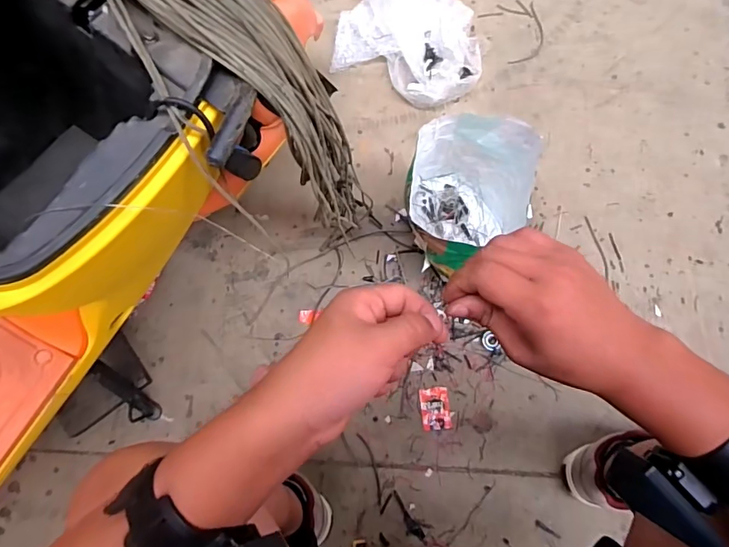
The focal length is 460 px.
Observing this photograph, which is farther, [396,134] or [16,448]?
[396,134]

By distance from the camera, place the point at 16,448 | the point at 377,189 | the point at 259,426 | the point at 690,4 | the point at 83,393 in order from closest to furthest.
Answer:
the point at 259,426 < the point at 16,448 < the point at 83,393 < the point at 377,189 < the point at 690,4

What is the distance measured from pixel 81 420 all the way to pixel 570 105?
1.149 meters

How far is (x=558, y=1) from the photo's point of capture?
106.3cm

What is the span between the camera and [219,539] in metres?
0.280

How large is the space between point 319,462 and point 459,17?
39.01 inches

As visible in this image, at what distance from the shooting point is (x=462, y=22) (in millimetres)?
1034

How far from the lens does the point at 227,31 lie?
1.278 feet

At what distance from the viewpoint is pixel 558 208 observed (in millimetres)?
924

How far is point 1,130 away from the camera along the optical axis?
20.54 inches

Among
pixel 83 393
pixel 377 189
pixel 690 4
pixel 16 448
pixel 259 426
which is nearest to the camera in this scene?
pixel 259 426

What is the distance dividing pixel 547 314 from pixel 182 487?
0.232m

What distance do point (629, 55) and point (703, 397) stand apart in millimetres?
1015

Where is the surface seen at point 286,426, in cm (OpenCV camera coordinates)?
(-4.3, 8.5, 26.8)

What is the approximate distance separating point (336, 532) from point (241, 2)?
2.560ft

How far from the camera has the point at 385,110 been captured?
100.7cm

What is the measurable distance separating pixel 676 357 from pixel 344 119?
33.12 inches

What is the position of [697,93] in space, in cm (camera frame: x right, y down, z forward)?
(74.0, -40.0, 98.1)

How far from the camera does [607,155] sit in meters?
0.953

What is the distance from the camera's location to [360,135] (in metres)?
0.988

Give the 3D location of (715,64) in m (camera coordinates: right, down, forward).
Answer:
(0.799, -0.476, 0.999)

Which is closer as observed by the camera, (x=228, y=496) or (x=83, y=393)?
(x=228, y=496)

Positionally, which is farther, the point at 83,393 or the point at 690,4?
the point at 690,4
